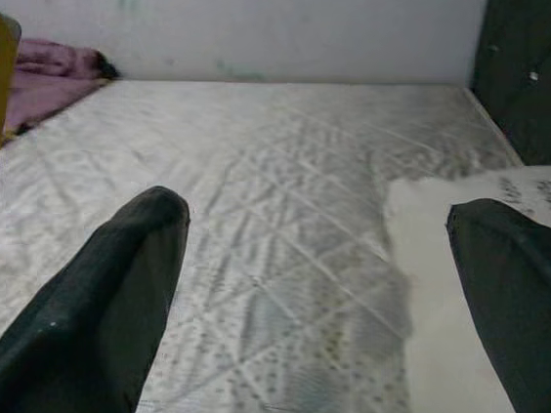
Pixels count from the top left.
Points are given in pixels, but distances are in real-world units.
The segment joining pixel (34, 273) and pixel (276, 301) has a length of 40.0 centimeters.
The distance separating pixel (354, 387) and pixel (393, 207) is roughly 30.5 centimeters.
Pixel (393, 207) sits 66.7 centimeters from the camera.
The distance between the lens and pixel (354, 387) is 47.6 centimeters.
